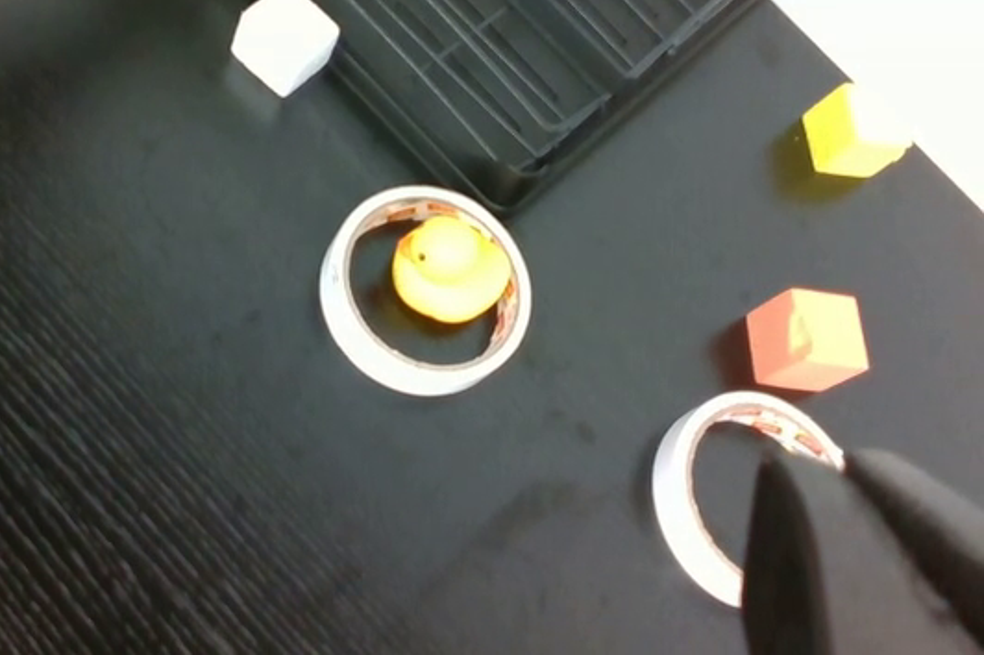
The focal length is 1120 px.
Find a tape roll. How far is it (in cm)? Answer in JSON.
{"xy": [394, 369], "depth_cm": 46.9}
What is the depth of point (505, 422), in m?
0.493
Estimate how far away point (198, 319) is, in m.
0.466
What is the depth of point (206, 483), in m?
0.439
